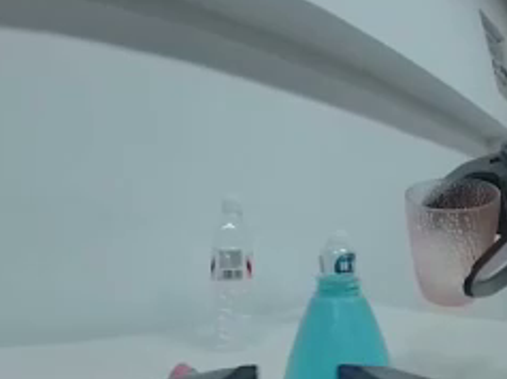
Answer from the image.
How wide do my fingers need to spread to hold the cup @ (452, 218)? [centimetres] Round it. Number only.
6
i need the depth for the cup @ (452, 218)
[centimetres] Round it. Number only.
22
